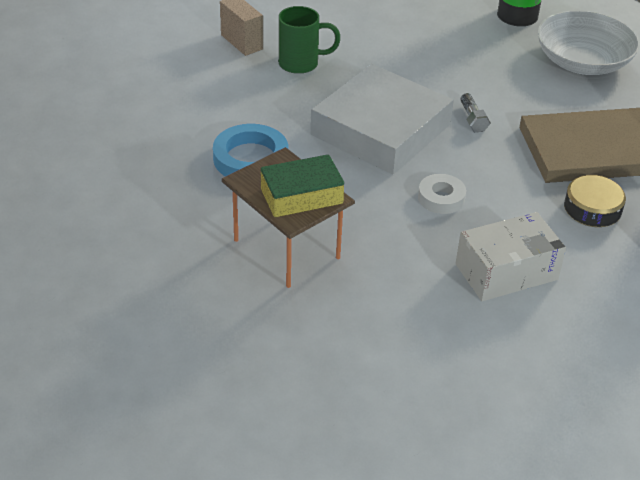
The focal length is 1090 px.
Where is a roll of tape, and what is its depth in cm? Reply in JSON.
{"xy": [440, 201], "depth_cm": 158.7}
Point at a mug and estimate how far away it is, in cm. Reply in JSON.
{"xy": [302, 39], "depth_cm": 180.4}
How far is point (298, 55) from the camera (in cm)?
182.5
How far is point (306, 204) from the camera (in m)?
1.414
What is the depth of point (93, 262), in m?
1.500
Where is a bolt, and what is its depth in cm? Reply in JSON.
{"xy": [474, 114], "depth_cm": 172.7}
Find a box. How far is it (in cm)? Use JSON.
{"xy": [241, 25], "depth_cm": 185.1}
